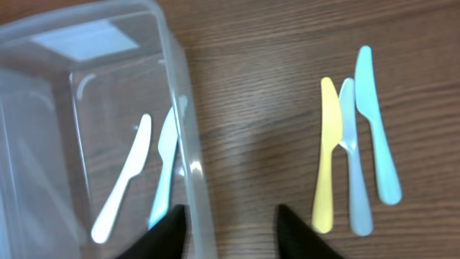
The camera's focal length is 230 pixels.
Please say if the light blue utensil handle at pixel (389, 186) is on the left or right of the tool.
=> right
Please estimate how far the light blue utensil handle at pixel (389, 186) lies ahead of the gripper tips along its pointing axis. No need to be exact.
=> Approx. 13 cm.
Compute the lateral displacement of the yellow knife at pixel (333, 126) from the center of the fingertips. No need to be exact.
=> Best guess: 12 cm to the right.
Would the yellow knife at pixel (333, 126) remain out ahead of the end effector after it moves 8 cm forward?
=> yes
